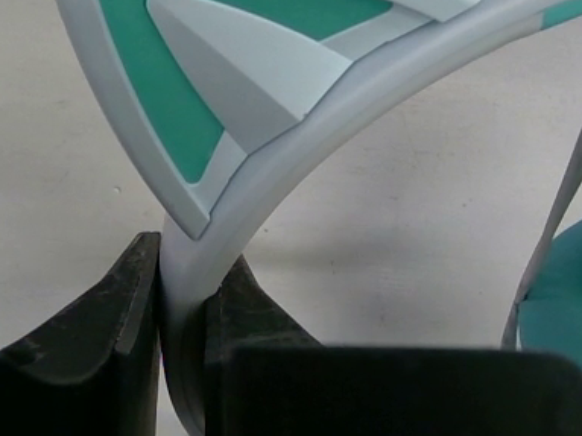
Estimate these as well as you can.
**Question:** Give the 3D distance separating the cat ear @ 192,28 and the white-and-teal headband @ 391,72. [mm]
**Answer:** Roughly 26 millimeters.

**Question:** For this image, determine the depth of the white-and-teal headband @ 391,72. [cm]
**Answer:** Roughly 7.6 centimeters from the viewpoint.

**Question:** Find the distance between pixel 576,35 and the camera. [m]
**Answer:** It's roughly 0.323 meters from the lens.

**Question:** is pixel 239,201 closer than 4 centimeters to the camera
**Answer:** nope

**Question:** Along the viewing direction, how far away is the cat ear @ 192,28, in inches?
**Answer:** That's 2.9 inches.

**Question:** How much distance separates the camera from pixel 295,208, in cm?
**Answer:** About 30.0 centimeters from the camera.

